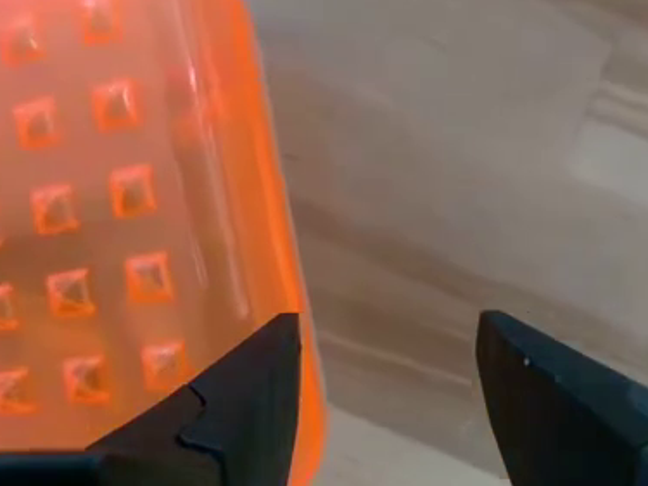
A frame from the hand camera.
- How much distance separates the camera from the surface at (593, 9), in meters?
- 0.156m.
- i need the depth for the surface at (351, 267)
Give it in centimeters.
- 16.8cm.
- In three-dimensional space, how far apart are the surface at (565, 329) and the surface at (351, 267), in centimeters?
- 6.4cm.
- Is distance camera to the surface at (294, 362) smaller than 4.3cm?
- No.
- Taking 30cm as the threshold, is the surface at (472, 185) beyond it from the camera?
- No.
